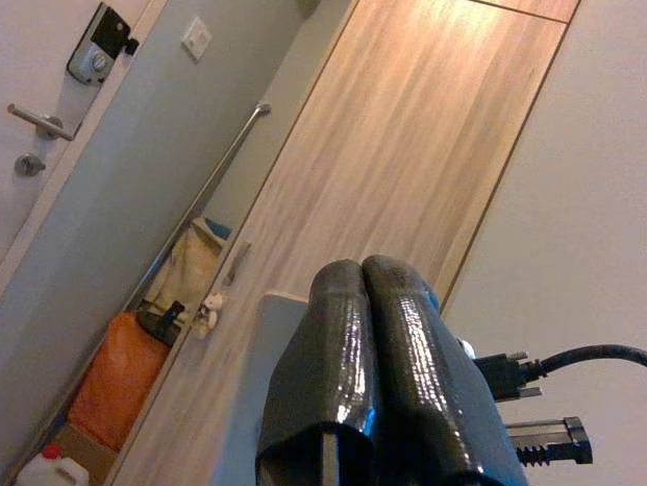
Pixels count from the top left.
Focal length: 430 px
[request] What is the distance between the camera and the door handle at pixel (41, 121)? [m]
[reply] 0.753 meters.
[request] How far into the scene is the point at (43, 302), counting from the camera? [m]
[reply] 0.935 meters.
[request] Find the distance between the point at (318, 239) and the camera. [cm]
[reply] 90.4 centimeters.
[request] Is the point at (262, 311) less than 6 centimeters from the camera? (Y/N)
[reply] N.
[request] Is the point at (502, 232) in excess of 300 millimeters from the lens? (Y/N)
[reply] Y.
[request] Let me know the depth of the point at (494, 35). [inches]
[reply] 34.6 inches.
